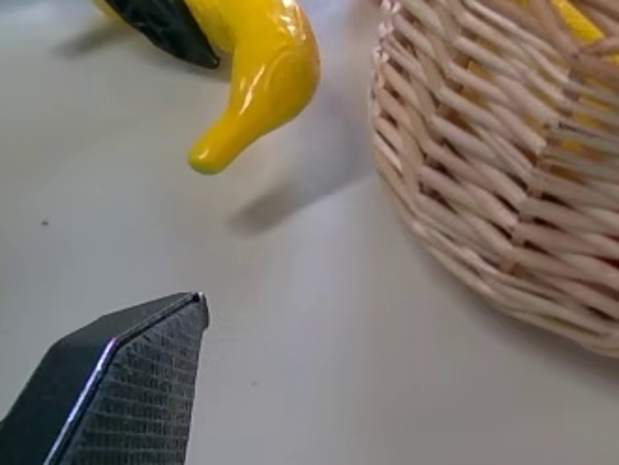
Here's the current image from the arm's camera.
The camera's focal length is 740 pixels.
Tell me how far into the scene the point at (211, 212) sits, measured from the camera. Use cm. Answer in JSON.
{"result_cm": 27.3}
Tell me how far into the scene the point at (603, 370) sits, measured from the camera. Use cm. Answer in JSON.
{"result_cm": 21.8}
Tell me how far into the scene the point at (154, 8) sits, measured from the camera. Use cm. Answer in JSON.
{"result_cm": 31.4}
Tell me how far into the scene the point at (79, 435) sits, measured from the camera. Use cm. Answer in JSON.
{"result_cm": 6.5}
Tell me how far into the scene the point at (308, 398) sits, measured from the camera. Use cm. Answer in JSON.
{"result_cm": 21.6}
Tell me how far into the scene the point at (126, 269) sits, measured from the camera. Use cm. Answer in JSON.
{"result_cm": 25.4}
